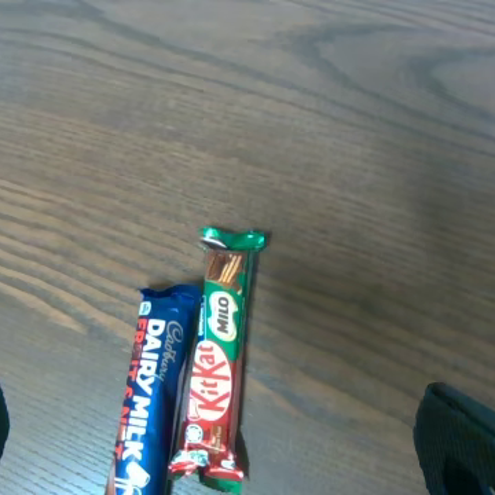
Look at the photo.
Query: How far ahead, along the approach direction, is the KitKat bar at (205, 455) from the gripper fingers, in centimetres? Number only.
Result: 8.8
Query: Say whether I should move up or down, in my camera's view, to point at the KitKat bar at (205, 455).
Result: down
